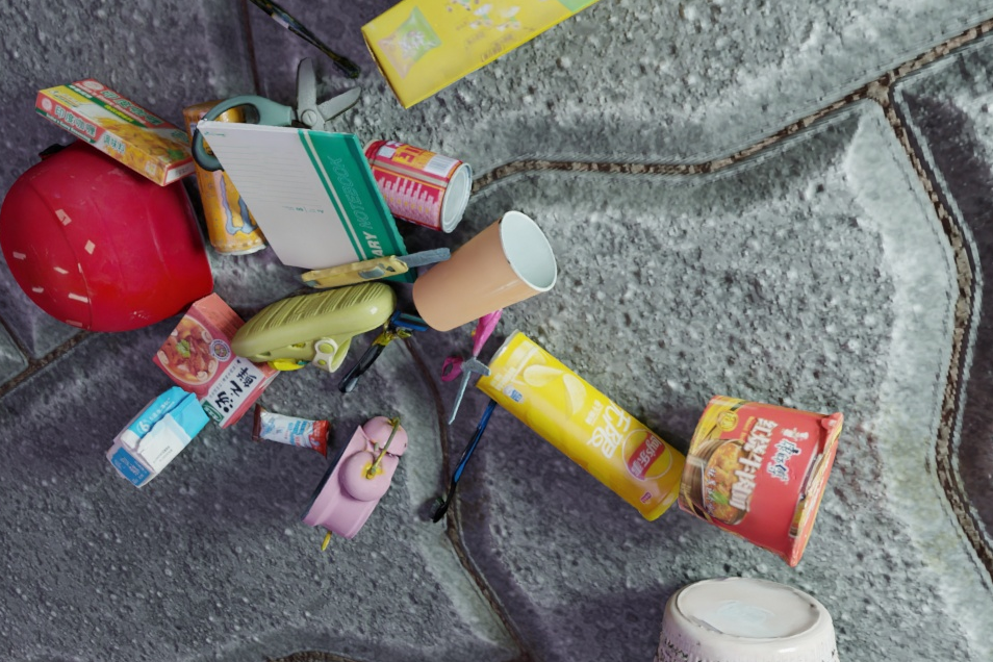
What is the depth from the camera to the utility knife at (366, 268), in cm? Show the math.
Edge pixels: (303, 282), (450, 254)
Physical size across the line of sight ≈ 14.5 cm
Size in pixels = √((450 - 303)² + (282 - 254)²) = 150 px
Focal length ≈ 960 px
Distance from the camera = focal length · physical size / size in pixels = 960 · 14.5 / 150 = 92.8 cm
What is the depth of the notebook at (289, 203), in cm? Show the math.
Edge pixels: (198, 123), (405, 251)
Physical size across the line of sight ≈ 22.4 cm
Size in pixels = √((405 - 198)² + (251 - 123)²) = 243 px
Distance from the camera = focal length · physical size / size in pixels = 960 · 22.4 / 243 = 88.5 cm
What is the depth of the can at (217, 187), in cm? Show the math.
Edge pixels: (210, 101), (242, 255)
Physical size across the line of sight ≈ 15.6 cm
Size in pixels = √((242 - 210)² + (255 - 101)²) = 157 px
Distance from the camera = focal length · physical size / size in pixels = 960 · 15.6 / 157 = 95.4 cm
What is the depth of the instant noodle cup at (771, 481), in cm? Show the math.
Edge pixels: (841, 412), (792, 567)
Physical size across the line of sight ≈ 14.1 cm
Size in pixels = √((841 - 792)² + (567 - 412)²) = 163 px
Distance from the camera = focal length · physical size / size in pixels = 960 · 14.1 / 163 = 83.0 cm
